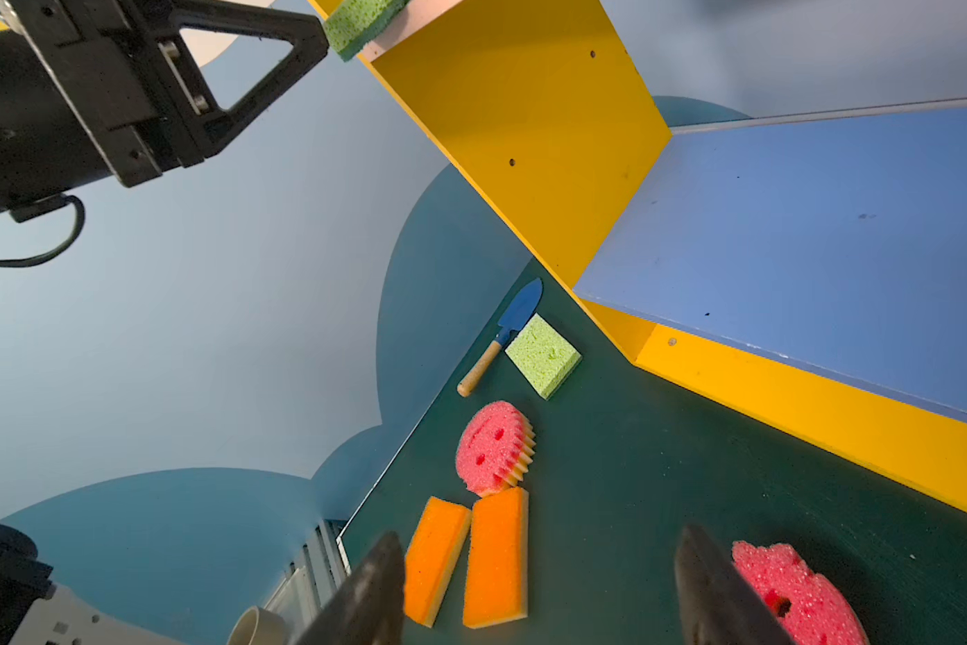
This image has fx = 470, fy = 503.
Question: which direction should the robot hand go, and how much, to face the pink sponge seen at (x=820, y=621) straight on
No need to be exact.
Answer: 18 cm right; 22 cm down

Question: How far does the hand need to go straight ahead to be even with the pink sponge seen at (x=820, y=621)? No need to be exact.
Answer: 11 cm

